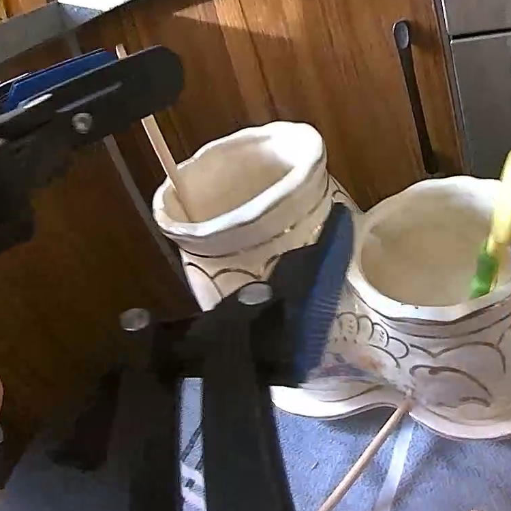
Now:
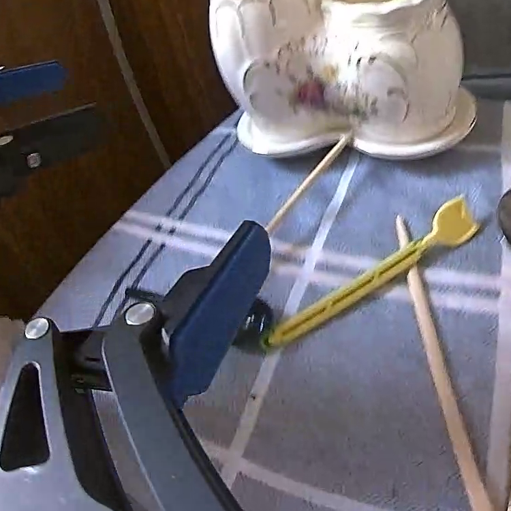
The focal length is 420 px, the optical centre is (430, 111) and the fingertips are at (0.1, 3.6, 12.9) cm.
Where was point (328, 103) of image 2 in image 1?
[370, 381]
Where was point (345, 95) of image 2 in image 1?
[395, 386]
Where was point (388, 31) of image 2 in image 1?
[458, 340]
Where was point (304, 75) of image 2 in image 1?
[331, 360]
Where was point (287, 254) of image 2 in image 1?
out of view
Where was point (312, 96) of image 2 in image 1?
[346, 373]
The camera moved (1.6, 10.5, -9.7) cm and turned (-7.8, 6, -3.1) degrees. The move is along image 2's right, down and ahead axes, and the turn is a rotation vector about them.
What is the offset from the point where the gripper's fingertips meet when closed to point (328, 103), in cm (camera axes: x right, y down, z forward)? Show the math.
Match in image 1: (370, 381)
Lens distortion: too large to triangulate
Estimated depth ≈ 27.2 cm
Right of the camera = (x - centre x) · depth / focal length = (328 - 430) · 27.2 / 420 = -6.6 cm
Down from the camera = (y - centre y) · depth / focal length = (103 - 111) · 27.2 / 420 = -0.5 cm
From the fingertips = (right, down, depth) - fingertips = (-6.6, -0.5, 27.2) - (0.1, 3.6, 12.9) = (-6.7, -4.1, 14.3) cm
If I closed now, would that point be between the fingertips? no
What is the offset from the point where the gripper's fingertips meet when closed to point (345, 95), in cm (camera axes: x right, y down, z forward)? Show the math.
Match in image 1: (395, 386)
Lens distortion: too large to triangulate
Estimated depth ≈ 25.9 cm
Right of the camera = (x - centre x) · depth / focal length = (345 - 430) · 25.9 / 420 = -5.2 cm
Down from the camera = (y - centre y) · depth / focal length = (95 - 111) · 25.9 / 420 = -1.0 cm
From the fingertips = (right, down, depth) - fingertips = (-5.2, -1.0, 25.9) - (0.1, 3.6, 12.9) = (-5.3, -4.6, 13.0) cm
If I closed now, would that point be between the fingertips? no
